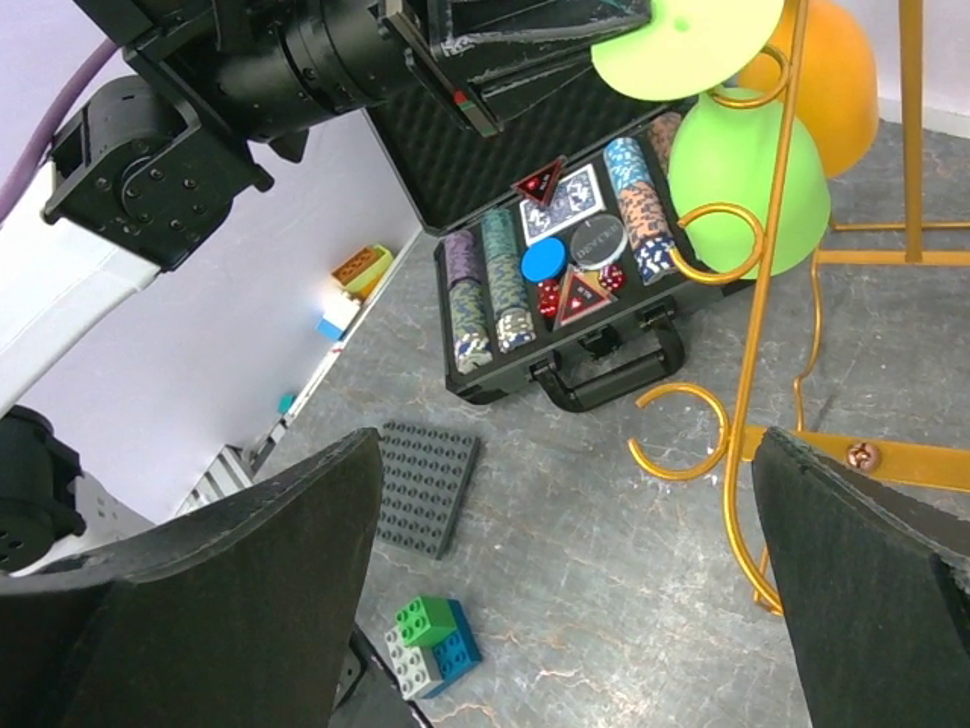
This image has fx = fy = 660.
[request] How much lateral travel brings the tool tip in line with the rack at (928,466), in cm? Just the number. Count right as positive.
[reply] +10.4
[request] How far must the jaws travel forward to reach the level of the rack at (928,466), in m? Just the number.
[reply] 0.015
